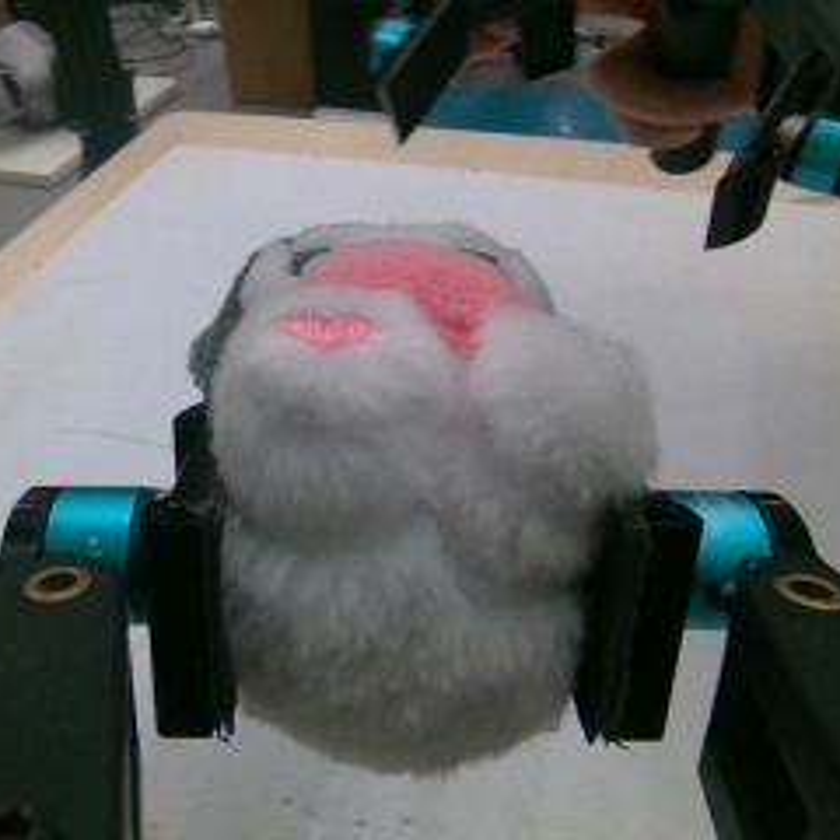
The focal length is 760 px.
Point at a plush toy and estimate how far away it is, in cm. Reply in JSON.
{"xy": [432, 414], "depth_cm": 7.6}
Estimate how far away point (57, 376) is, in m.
0.423
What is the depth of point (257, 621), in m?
0.077
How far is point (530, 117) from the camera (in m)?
1.631
